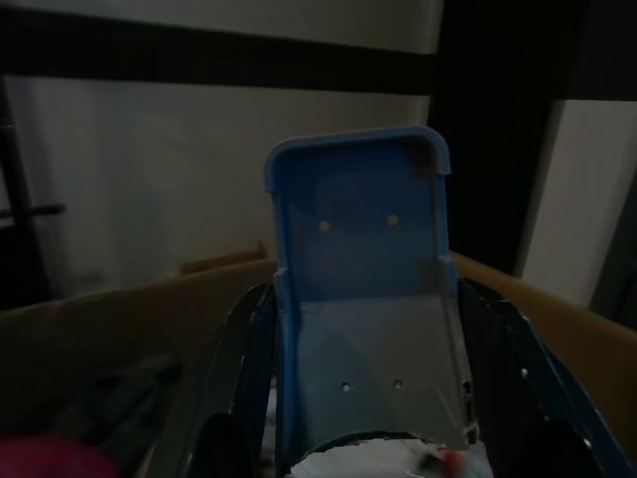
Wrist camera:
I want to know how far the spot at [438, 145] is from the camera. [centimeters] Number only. 10.9
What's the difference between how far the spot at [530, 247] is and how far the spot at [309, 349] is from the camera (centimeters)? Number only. 73.3
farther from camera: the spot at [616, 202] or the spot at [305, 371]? spot at [616, 202]
